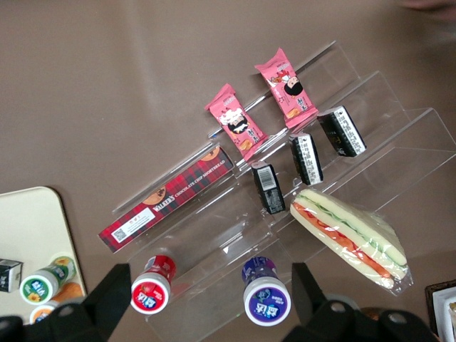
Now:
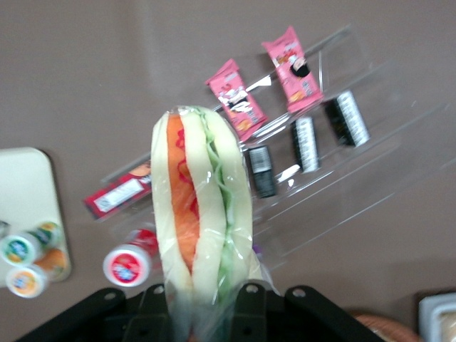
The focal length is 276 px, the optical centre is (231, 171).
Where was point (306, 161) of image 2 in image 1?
[310, 175]
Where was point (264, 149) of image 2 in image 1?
[269, 167]
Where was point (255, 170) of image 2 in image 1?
[263, 188]
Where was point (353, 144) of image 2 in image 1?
[352, 155]
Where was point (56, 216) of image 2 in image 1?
[69, 250]
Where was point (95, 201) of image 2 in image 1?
[112, 233]
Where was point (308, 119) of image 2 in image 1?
[308, 135]
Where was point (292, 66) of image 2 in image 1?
[286, 85]
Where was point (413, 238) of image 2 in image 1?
[418, 235]
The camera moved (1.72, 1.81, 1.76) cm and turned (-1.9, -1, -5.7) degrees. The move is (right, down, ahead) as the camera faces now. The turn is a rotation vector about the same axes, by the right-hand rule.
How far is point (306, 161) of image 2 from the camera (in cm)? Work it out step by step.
Match in image 1: (310, 175)
Lens distortion: small
Without the rotation = (310, 175) rotated by (1.9, 1, 5.7) degrees = (315, 174)
Parallax in y = 174 - 161 = 13 px
Pixels from centre = 174 - 171 = 3 px
Depth = (focal length * move down - pixels from centre * move ahead) / parallax = (276 * 1.81 - 3 * 1.76) / 13 = (499.56 - 5.28) / 13 = 494.28 / 13 = 38.0 cm
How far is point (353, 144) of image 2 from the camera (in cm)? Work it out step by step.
Match in image 1: (352, 155)
Lens distortion: small
Without the rotation = (352, 155) rotated by (1.9, 1, 5.7) degrees = (359, 158)
Parallax in y = 158 - 144 = 14 px
Pixels from centre = 158 - 171 = -13 px
Depth = (focal length * move down - pixels from centre * move ahead) / parallax = (276 * 1.81 - (-13) * 1.76) / 14 = (499.56 - (-22.88)) / 14 = 522.44 / 14 = 37.3 cm
